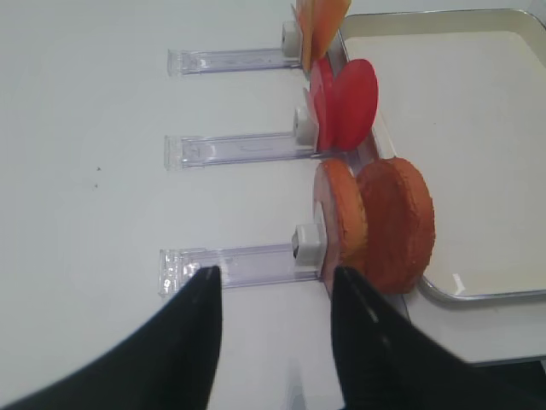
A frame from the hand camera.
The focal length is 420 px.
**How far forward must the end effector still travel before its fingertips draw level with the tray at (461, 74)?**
39.0 cm

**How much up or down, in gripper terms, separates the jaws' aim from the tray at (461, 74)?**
up 1.3 cm

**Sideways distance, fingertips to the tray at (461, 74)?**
right 21.8 cm

